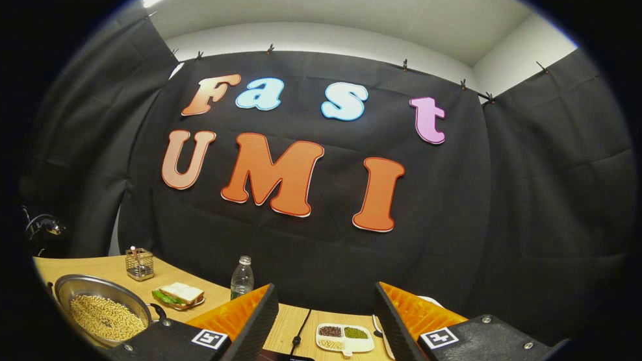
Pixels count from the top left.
Could you estimate how far the spot at pixel [422, 189] is from the camera, in inches?

30.1 inches

Could you estimate how far the spot at pixel [342, 284] is from the camera, in inches?

27.6 inches

Could you estimate how far the spot at pixel [214, 138] is from the camera, in inches?

31.6 inches

